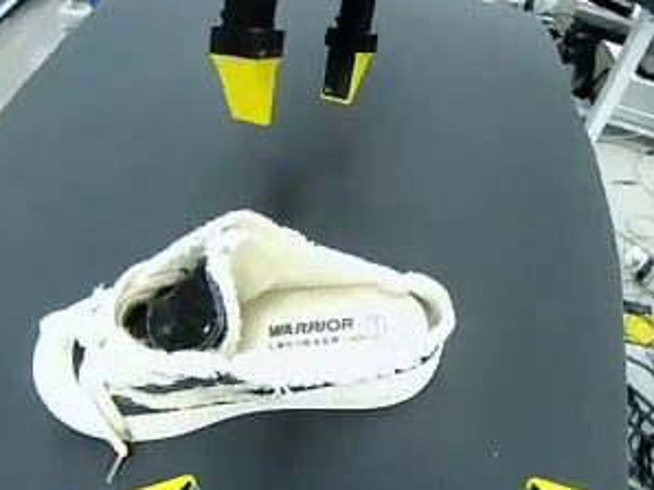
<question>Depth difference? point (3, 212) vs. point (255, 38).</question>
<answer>19.1cm</answer>
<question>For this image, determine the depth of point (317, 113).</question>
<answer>42.1cm</answer>
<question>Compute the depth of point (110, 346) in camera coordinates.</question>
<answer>21.0cm</answer>
